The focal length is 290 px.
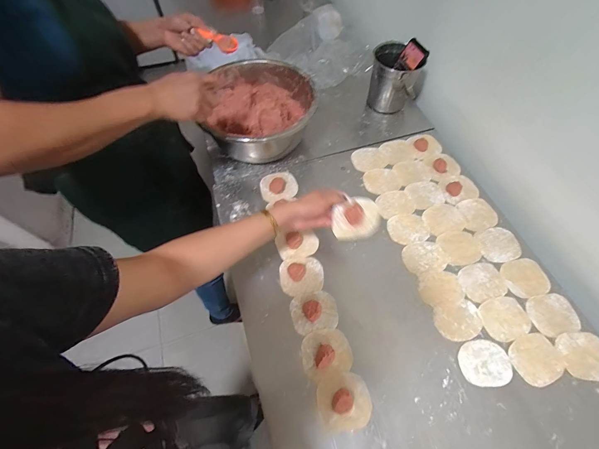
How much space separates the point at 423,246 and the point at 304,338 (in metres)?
0.310

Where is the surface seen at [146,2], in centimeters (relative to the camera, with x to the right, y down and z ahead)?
(-37.3, -54.1, 69.5)

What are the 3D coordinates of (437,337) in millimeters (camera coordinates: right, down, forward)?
(246, 203, 511)

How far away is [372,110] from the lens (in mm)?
794

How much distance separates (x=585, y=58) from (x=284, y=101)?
814 mm

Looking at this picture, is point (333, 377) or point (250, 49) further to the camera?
point (250, 49)

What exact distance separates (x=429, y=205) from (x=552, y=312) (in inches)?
11.65

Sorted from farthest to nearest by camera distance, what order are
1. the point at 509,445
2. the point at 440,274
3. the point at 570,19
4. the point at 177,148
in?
the point at 570,19
the point at 177,148
the point at 440,274
the point at 509,445

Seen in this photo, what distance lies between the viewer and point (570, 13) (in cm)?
72.8

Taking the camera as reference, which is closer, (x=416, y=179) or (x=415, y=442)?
(x=415, y=442)

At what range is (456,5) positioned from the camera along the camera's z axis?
31.28 inches

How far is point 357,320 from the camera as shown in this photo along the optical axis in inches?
20.93

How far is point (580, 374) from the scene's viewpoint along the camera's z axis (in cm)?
47.9

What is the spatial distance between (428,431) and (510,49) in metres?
1.028

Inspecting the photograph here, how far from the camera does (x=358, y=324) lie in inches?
20.80

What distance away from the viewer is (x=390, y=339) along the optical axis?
516 mm

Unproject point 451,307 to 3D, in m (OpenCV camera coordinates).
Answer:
(0.285, 0.156, 0.535)

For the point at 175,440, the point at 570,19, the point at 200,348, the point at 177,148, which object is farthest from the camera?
the point at 200,348

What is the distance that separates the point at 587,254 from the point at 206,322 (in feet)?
4.205

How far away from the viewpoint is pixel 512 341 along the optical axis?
0.506 m

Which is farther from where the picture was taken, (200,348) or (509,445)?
(200,348)

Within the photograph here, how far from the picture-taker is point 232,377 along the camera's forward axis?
1.238m

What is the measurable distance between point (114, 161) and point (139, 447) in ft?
1.935
